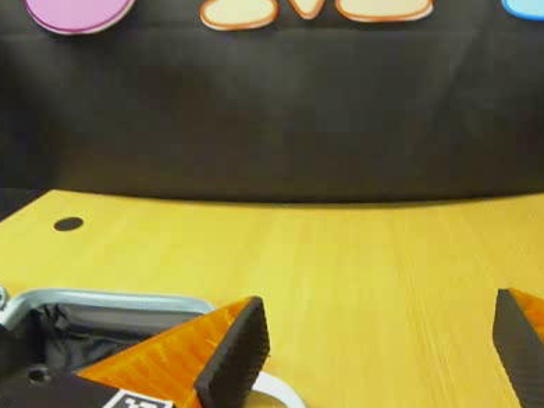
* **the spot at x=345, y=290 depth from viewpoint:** 47cm
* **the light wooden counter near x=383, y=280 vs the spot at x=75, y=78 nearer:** The light wooden counter near x=383, y=280
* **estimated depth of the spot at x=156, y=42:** 58cm
